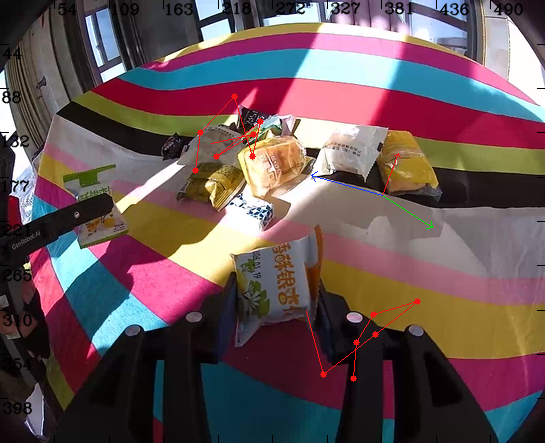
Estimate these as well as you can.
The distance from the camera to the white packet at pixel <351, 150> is 0.156 m.
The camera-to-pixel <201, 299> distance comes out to 0.125 m.
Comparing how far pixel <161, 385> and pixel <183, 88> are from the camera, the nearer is pixel <161, 385>.
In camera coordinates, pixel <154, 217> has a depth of 0.184 m.
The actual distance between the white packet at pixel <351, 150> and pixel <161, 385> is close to 0.221 m.
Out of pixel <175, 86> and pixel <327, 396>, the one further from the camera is pixel <175, 86>.
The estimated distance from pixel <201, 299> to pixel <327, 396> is 0.097 m.
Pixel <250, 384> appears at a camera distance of 0.089 m.
